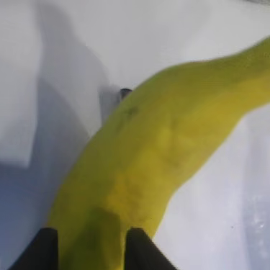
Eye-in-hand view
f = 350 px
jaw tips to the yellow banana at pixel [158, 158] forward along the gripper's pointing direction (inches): 0.2
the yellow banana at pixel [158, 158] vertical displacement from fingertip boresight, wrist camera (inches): 1.3 up
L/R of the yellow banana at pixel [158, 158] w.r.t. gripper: right
